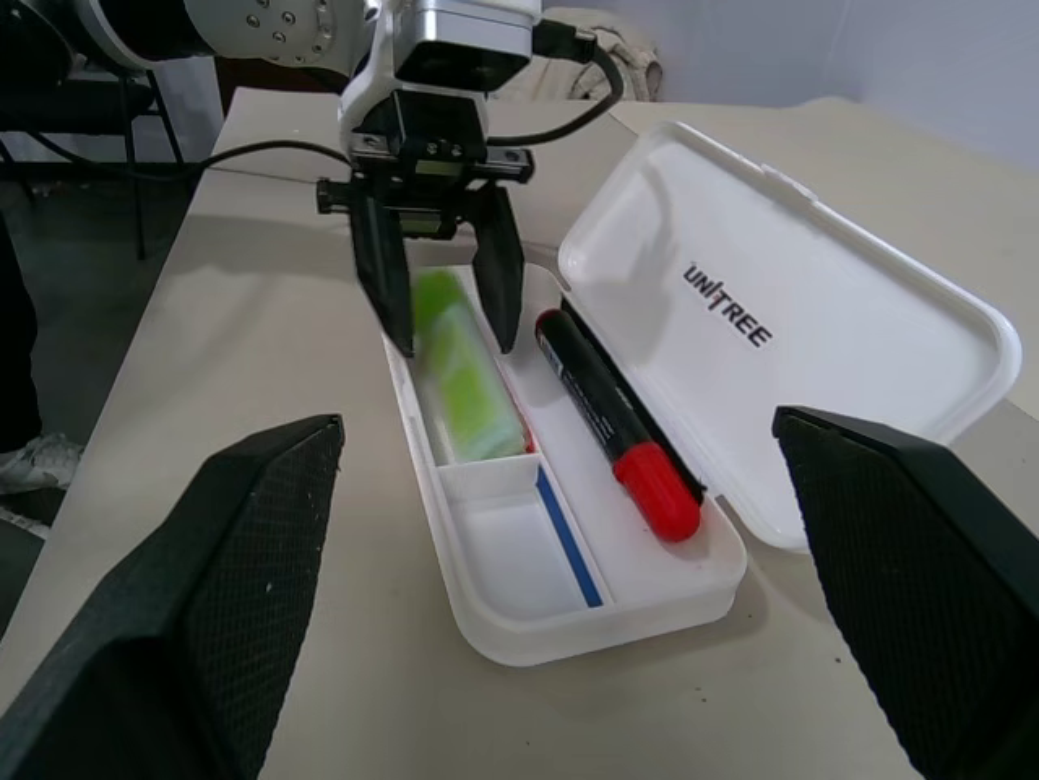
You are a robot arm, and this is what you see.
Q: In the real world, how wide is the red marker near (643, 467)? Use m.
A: Approx. 0.016 m
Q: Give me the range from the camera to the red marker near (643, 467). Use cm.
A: Approx. 21.0 cm
